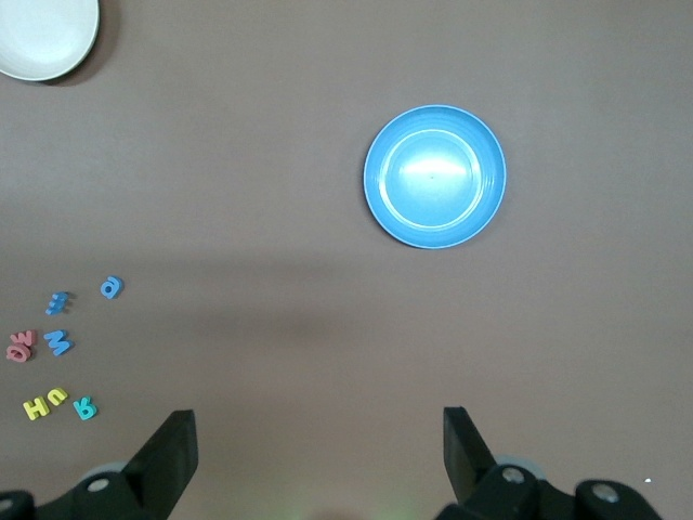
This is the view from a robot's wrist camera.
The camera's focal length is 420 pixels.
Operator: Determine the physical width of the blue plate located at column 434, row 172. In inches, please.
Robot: About 7.7 in, judging by the image.
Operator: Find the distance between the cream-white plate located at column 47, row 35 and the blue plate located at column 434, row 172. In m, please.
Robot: Around 0.588 m, point to point.
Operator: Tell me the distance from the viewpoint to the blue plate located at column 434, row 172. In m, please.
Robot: Depth: 0.599 m.
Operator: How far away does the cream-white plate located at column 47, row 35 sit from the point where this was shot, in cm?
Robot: Its depth is about 59.4 cm.
